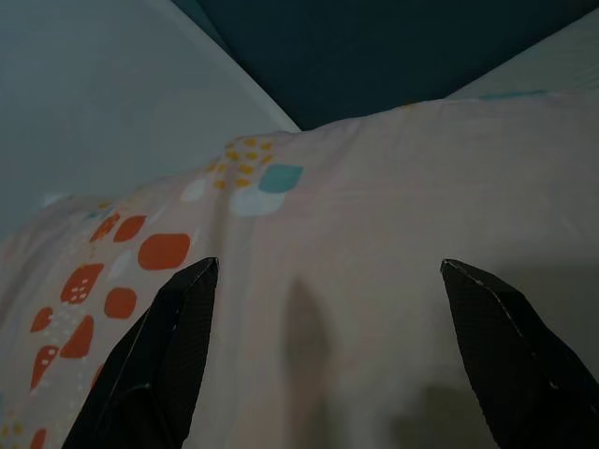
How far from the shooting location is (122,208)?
25.2cm

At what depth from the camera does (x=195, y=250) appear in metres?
0.198

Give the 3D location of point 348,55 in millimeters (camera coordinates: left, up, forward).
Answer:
(-58, 198, 456)

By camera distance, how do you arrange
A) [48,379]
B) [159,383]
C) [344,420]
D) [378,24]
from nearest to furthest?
[159,383]
[344,420]
[48,379]
[378,24]

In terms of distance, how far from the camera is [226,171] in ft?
0.740

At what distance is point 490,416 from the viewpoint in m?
0.087

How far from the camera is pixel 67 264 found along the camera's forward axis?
245mm

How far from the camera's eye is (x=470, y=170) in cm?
16.4

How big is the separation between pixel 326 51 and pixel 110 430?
1.504ft

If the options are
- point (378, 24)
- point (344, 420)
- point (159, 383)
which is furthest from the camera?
point (378, 24)

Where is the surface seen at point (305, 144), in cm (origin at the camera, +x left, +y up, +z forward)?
(-0.3, 4.4, 22.1)

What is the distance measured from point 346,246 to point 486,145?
0.077 m

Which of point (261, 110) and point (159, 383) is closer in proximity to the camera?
point (159, 383)

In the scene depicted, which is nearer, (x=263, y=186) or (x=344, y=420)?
(x=344, y=420)

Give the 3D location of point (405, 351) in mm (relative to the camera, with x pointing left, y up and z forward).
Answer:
(-37, -47, 135)

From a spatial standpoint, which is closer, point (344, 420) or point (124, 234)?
point (344, 420)

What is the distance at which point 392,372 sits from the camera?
0.439ft

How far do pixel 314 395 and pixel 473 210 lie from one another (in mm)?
95

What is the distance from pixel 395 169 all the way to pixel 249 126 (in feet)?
1.022

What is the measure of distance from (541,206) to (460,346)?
0.241 ft

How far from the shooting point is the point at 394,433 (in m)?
0.125

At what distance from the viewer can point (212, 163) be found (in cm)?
23.7

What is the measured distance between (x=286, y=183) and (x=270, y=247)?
4.0cm
